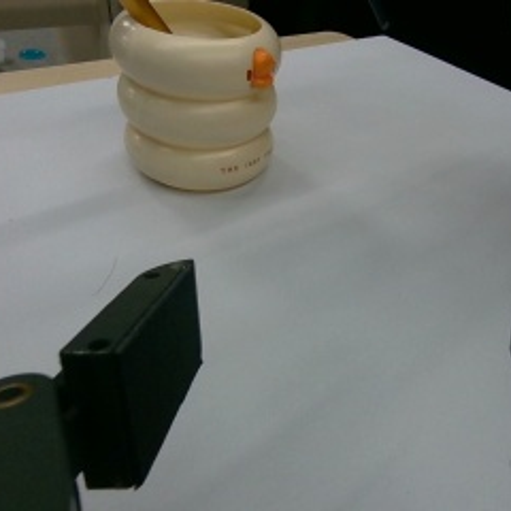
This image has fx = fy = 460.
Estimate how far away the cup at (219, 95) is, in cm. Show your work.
Real size ≈ 9.7 cm
Edges: (118, 95), (275, 95)
Size in pixels = 275 - 118 = 157 px
Depth = focal length × real size / size in pixels = 460 × 9.7 / 157 = 28.4 cm
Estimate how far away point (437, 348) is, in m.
0.24
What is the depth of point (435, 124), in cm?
45.7
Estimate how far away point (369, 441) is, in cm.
19.8
